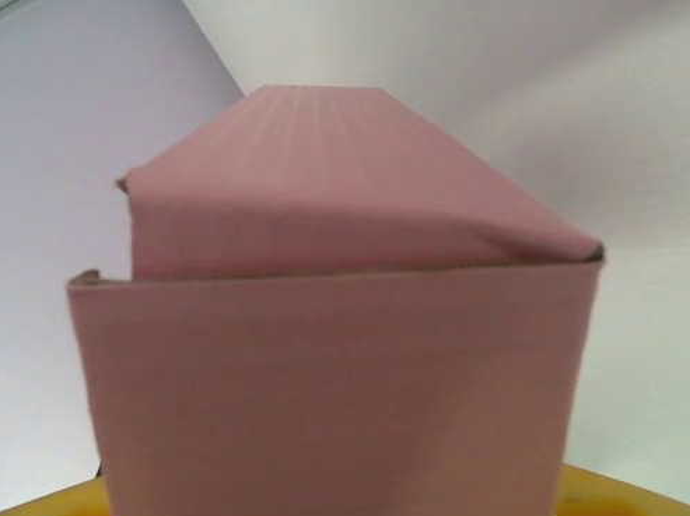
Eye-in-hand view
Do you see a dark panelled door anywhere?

No

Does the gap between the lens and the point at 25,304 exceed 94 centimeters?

No

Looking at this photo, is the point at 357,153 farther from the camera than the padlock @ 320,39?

I can't tell, because I don't see any padlock.

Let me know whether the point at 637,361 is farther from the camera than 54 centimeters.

No

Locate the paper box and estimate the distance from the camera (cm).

335,385, 5 centimeters

